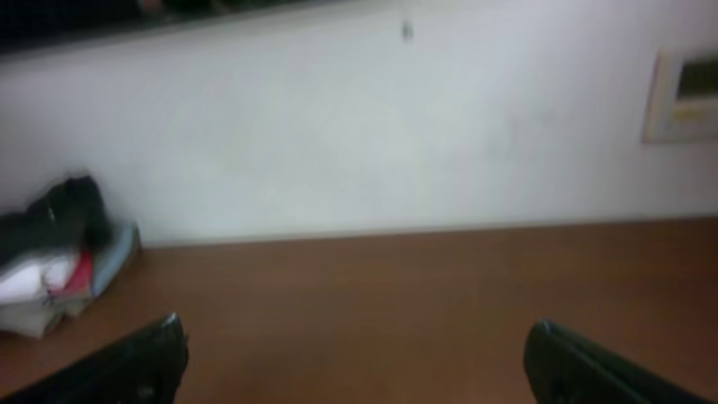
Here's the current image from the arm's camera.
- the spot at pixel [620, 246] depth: 0.516 metres
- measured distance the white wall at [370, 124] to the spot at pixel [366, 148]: 0.044 metres
